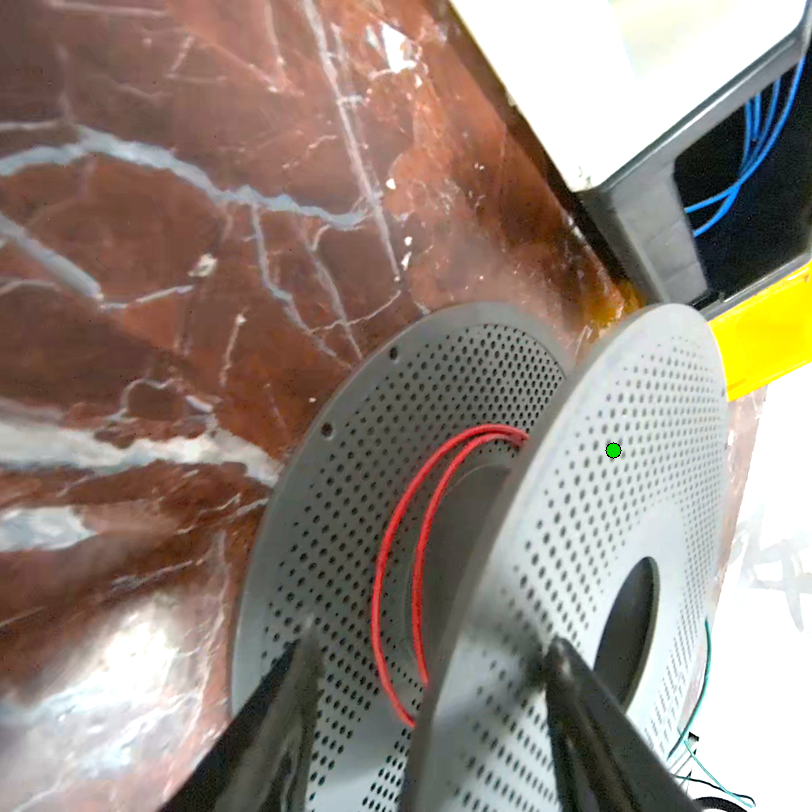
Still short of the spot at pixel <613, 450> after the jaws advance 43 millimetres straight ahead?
Nope
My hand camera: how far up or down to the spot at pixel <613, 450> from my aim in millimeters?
31 up
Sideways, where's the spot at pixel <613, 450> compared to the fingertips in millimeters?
44 right
